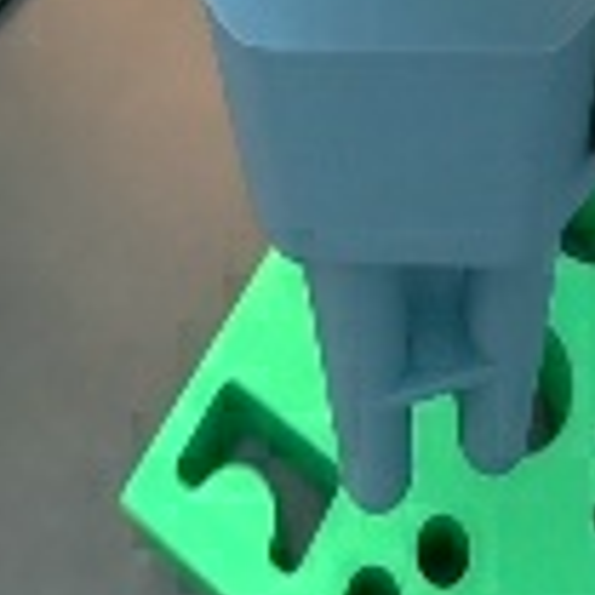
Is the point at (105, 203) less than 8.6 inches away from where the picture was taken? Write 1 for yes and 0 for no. 0
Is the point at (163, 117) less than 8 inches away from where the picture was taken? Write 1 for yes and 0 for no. 0
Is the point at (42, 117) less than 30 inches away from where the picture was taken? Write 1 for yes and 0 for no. 1
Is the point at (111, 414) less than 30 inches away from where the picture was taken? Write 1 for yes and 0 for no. 1
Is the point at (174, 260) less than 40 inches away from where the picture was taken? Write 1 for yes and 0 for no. 1
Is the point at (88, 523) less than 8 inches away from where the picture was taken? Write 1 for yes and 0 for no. 0
